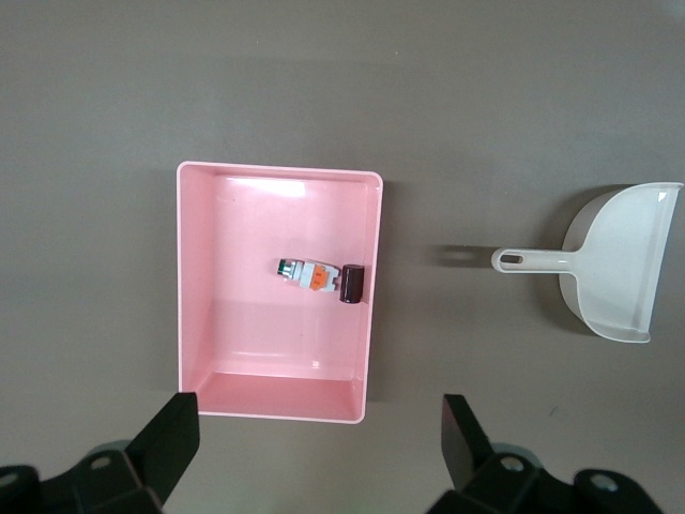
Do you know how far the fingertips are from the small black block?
~41.9 centimetres
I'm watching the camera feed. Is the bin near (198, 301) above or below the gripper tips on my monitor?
Above
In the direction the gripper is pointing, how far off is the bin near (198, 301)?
~39.9 centimetres
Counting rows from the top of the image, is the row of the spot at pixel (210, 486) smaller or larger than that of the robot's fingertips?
Larger
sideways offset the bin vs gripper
Left: 19.1 centimetres
